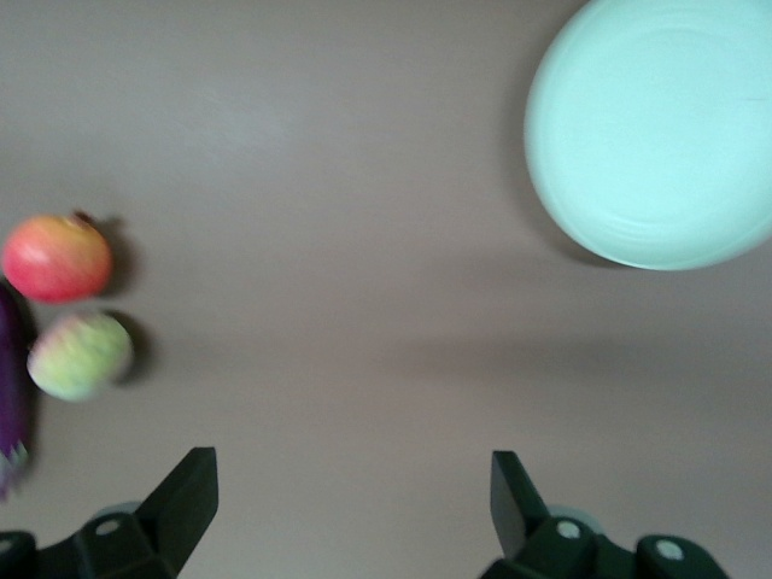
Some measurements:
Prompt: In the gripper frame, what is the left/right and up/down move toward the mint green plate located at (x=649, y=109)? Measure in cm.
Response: Right 22.5 centimetres, up 18.2 centimetres

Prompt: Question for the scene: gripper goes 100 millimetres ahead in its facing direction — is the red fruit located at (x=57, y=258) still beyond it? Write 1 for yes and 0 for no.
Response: 1

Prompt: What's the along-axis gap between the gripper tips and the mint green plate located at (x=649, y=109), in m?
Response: 0.233 metres

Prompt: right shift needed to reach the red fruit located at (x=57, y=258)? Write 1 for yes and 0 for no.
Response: 0

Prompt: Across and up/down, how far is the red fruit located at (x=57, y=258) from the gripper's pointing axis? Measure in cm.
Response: Left 26.2 centimetres, up 6.1 centimetres

